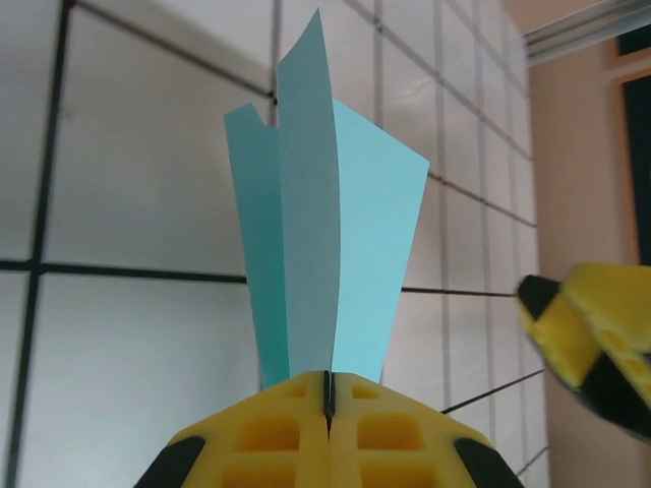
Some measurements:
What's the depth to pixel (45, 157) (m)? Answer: Around 0.139 m
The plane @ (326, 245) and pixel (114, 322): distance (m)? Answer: Around 0.094 m
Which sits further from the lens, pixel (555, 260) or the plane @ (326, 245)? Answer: Pixel (555, 260)
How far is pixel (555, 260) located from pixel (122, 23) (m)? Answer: Around 0.653 m
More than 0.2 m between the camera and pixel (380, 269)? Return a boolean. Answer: False
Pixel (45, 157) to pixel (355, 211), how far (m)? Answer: Around 0.110 m
